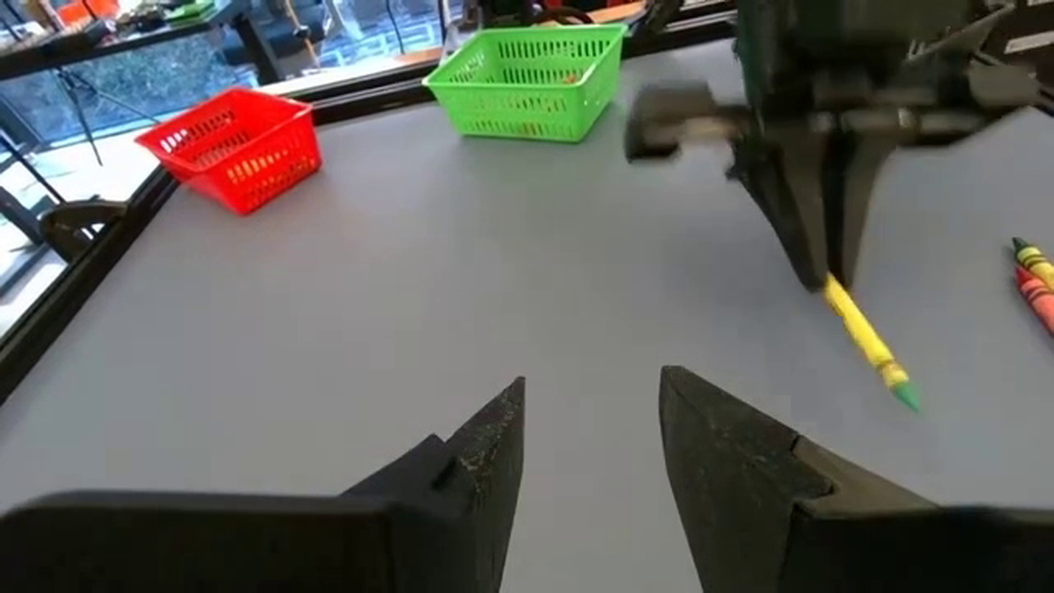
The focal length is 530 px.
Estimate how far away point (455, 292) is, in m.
0.34
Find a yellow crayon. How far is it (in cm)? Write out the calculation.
Position in the image: (862, 331)
Endpoints: (826, 284), (918, 409)
Apparent size = √((918 - 826)² + (409 - 284)²) = 155 px
Actual size ≈ 6.5 cm
Depth = focal length × actual size / apparent size = 530 × 6.5 / 155 = 22.2 cm
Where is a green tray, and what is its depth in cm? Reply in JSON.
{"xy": [514, 63], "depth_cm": 52.9}
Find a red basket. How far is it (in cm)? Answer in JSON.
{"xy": [203, 140], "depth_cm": 54.4}
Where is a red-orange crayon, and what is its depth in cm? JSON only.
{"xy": [1026, 285], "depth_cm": 25.6}
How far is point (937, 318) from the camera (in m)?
0.26
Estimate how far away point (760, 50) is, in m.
0.26
